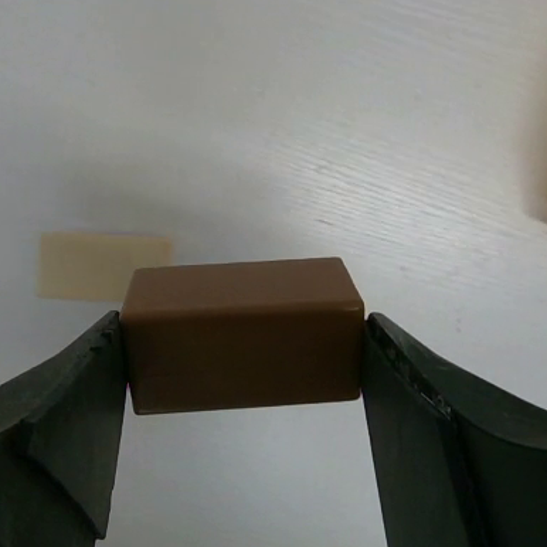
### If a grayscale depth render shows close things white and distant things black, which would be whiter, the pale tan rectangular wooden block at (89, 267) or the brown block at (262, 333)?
the brown block

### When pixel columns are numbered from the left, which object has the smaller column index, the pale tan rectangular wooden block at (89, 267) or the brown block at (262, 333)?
the pale tan rectangular wooden block

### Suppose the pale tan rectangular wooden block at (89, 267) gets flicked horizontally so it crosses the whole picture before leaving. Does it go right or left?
right

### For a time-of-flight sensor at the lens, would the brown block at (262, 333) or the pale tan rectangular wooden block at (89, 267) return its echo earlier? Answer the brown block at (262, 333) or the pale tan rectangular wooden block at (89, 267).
the brown block

